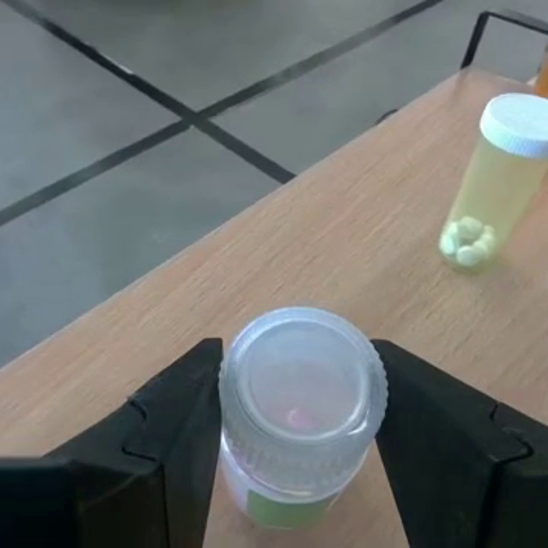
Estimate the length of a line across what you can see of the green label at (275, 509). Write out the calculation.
Real span ≈ 2.0 cm
Edge pixels: (246, 508), (325, 512)
Span in the image = sqrt((325 - 246)^2 + (512 - 508)^2) = 79 px
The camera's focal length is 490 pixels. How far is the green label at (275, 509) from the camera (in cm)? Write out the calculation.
Depth = focal length * real span / span in the image = 490 * 2.0 / 79 = 12.4 cm
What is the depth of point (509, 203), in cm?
16.9
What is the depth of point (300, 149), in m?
1.838
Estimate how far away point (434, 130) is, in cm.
23.7
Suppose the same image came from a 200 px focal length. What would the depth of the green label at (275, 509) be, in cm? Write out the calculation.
Depth = focal length * real span / span in the image = 200 * 2.0 / 79 = 5.1 cm
